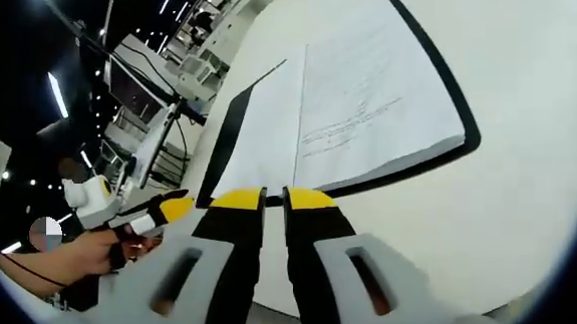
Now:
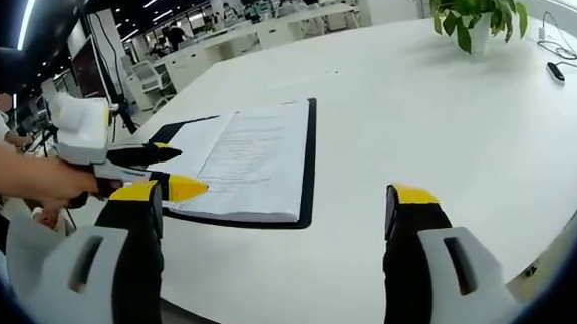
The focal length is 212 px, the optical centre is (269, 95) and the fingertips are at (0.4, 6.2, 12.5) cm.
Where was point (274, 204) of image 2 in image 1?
[431, 129]
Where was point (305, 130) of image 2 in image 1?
[404, 22]
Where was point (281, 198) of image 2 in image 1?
[434, 115]
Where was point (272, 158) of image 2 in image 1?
[389, 70]
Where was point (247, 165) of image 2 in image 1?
[359, 93]
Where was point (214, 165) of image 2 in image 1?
[315, 114]
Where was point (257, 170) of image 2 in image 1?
[377, 93]
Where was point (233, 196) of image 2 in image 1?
[364, 142]
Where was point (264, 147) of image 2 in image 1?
[369, 62]
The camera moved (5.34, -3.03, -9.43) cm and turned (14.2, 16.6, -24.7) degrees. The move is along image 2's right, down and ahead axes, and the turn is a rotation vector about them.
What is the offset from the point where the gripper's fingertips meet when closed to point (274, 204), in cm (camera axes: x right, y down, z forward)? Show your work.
Same point in image 1: (431, 129)
Lens distortion: too large to triangulate
Depth by eye ≈ 24.1 cm
Right of the camera ≈ 0.6 cm
Down from the camera ≈ 13.7 cm
From the fingertips = (right, down, depth) - fingertips = (0.6, 13.7, 24.1) - (0.4, 6.2, 12.5) = (0.2, 7.5, 11.6) cm
Between the fingers? no
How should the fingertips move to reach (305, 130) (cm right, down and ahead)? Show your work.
Same point in image 1: (404, 22)
Lens distortion: too large to triangulate
Depth by eye ≈ 37.8 cm
Right of the camera ≈ 6.5 cm
Down from the camera ≈ 6.4 cm
From the fingertips = (right, down, depth) - fingertips = (6.5, 6.4, 37.8) - (0.4, 6.2, 12.5) = (6.1, 0.2, 25.3) cm
Between the fingers? no
